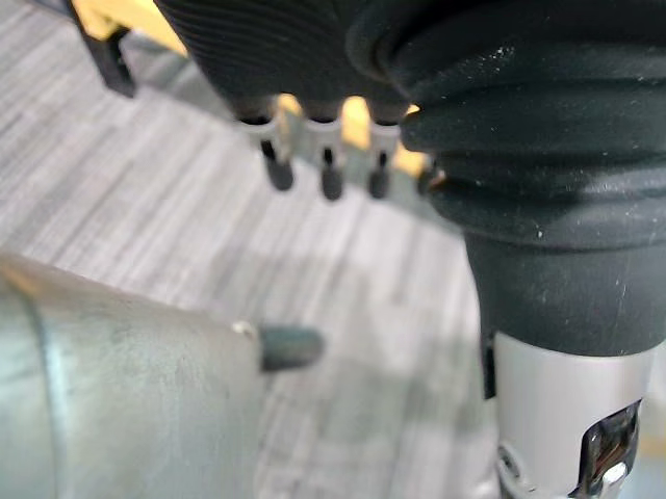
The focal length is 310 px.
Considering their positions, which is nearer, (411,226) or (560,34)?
(560,34)

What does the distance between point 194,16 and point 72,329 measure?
0.120 meters

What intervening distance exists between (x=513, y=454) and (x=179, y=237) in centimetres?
52.4

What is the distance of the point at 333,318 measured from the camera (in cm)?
52.2

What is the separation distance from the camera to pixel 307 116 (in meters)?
0.129

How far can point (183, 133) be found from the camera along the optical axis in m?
0.550

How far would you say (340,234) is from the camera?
573mm

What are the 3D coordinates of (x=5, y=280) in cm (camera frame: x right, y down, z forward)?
(-12.4, 0.7, 11.4)

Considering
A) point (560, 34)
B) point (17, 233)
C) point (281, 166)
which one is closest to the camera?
point (560, 34)

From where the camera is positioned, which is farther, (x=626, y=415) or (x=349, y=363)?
(x=349, y=363)

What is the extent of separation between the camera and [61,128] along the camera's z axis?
1.633 ft

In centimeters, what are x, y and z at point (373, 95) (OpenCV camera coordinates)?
(1.0, -5.0, 9.5)

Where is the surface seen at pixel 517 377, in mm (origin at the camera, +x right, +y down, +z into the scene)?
(40, 27, 71)

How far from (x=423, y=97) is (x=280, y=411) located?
0.482 meters

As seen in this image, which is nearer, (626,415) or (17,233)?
(626,415)

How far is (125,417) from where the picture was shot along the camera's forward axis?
0.129 meters

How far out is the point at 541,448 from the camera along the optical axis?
0.236 feet

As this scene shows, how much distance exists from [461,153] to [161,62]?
2.360 feet

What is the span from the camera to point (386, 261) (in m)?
0.579

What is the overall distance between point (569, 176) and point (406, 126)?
34 mm

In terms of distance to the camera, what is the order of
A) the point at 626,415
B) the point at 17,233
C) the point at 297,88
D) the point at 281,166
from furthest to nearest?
the point at 17,233, the point at 281,166, the point at 297,88, the point at 626,415

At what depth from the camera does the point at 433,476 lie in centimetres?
48.3
